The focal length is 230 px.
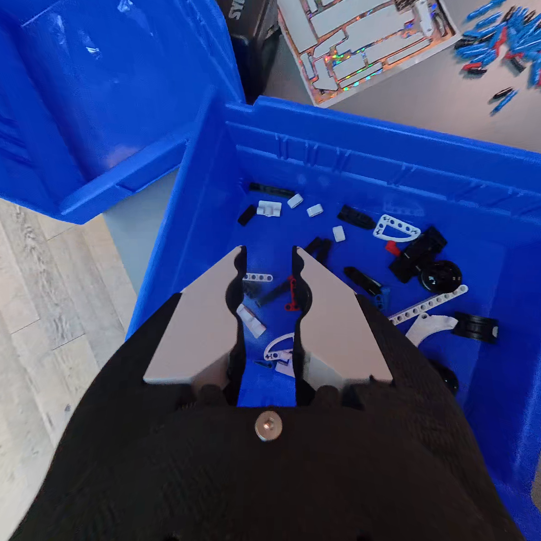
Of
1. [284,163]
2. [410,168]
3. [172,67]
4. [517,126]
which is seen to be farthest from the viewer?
[172,67]

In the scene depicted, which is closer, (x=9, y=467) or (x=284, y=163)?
(x=284, y=163)

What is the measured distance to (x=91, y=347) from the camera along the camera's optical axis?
0.971 m

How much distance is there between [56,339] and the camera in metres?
0.989

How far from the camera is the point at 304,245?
0.774 ft

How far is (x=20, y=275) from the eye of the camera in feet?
3.352

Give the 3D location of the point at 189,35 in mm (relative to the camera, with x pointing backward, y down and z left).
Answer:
(-227, -235, 81)

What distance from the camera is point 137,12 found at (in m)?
0.266

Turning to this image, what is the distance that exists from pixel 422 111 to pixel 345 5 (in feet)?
0.443

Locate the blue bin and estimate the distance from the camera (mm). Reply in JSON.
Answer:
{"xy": [380, 140], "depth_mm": 146}

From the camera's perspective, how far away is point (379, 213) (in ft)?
0.754

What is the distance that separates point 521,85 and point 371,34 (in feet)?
0.521

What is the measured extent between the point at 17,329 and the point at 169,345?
146.0 cm

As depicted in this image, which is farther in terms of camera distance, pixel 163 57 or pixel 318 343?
pixel 163 57

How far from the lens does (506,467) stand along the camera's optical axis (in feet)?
0.549

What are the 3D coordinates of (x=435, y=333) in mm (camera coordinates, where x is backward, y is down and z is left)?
(-218, 60, -158)

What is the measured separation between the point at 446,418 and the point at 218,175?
0.631 feet

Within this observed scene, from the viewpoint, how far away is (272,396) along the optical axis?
18.8 cm
